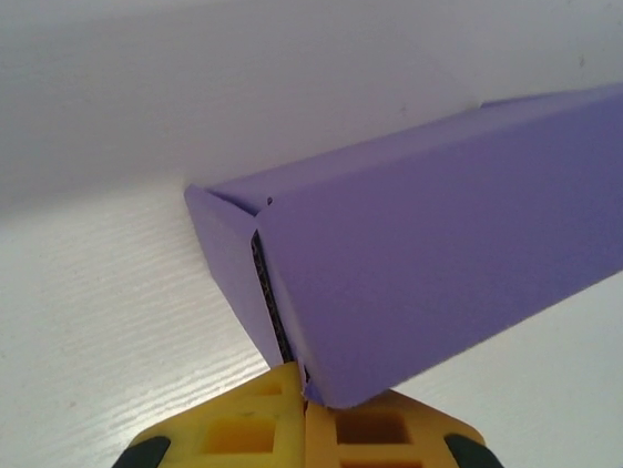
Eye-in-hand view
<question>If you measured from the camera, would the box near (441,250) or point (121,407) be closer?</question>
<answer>box near (441,250)</answer>
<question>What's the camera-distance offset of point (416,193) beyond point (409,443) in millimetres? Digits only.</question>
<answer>28</answer>
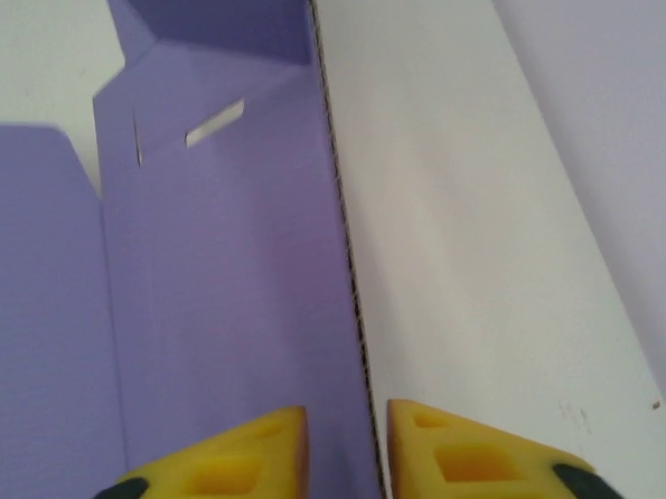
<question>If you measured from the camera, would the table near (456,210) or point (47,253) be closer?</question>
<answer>point (47,253)</answer>
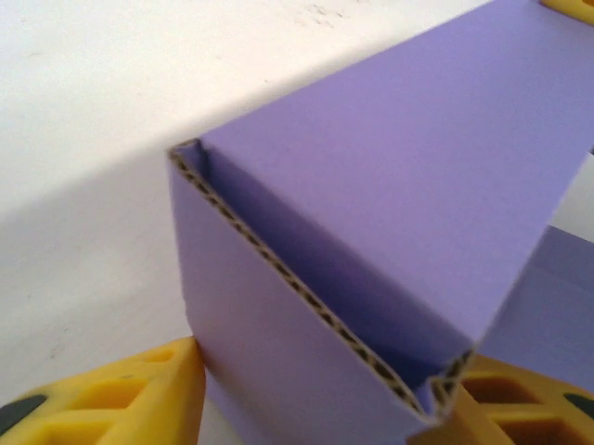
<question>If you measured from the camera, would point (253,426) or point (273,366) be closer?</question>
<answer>point (273,366)</answer>
